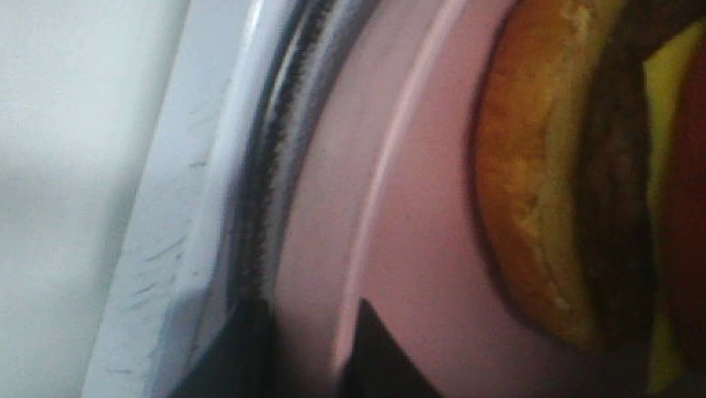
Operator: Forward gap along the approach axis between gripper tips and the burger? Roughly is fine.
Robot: 3 centimeters.
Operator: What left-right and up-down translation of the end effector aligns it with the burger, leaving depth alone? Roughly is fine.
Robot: 6 centimeters right / 3 centimeters up.
